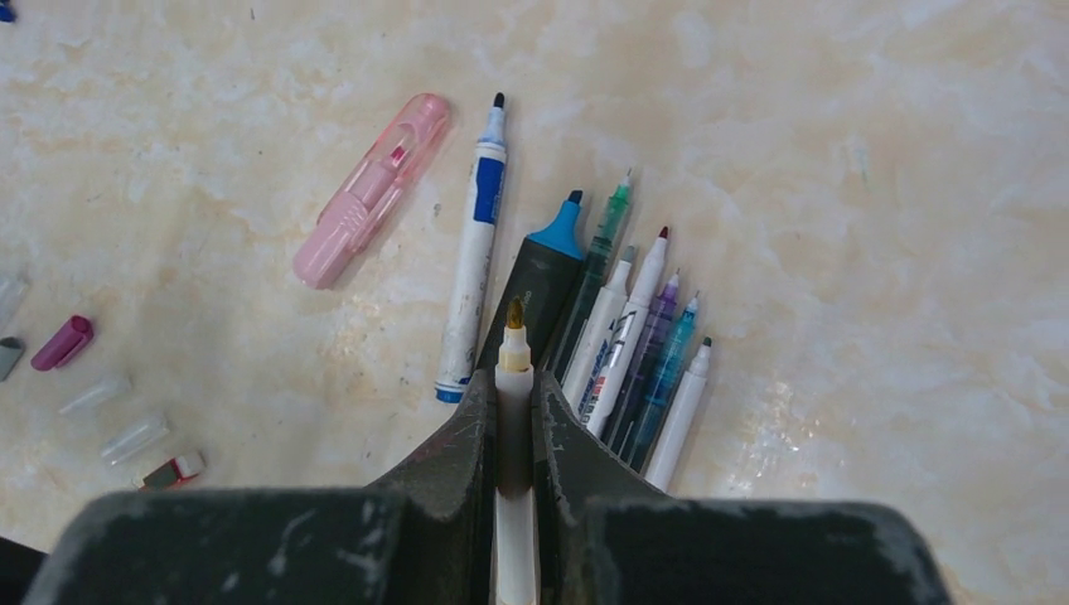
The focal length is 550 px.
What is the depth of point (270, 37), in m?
0.29
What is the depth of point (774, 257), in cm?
21.7
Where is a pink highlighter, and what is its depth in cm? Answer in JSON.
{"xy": [387, 170], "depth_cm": 25.4}
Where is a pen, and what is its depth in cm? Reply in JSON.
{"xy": [488, 169], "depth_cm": 23.7}
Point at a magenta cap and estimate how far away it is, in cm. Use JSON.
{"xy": [61, 349], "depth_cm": 31.1}
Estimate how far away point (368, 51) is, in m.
0.27
